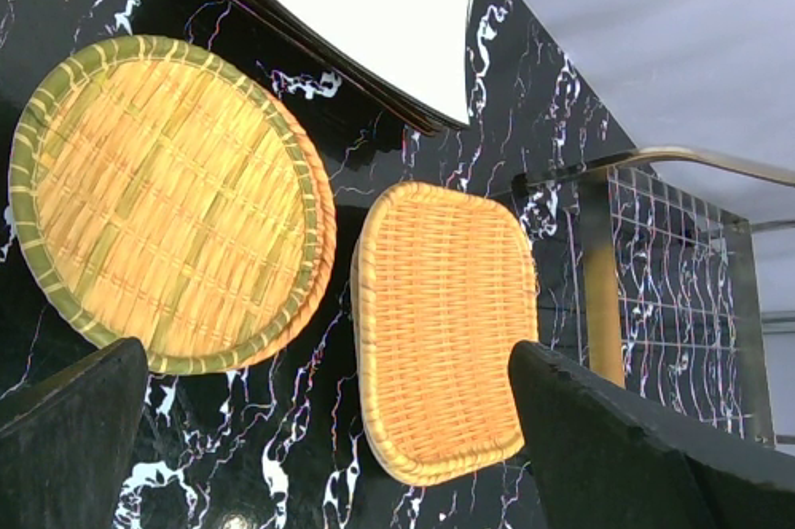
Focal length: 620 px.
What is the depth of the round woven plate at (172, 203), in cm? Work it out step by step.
Actual size ≈ 19.2 cm
Edge pixels: (26, 107), (312, 312)
Size in the image = √((312 − 26)² + (312 − 107)²) = 352 px
Distance = focal length × actual size / size in the image = 620 × 19.2 / 352 = 33.8 cm
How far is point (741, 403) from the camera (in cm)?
78.1
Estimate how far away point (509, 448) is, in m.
0.47
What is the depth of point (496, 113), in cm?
58.3
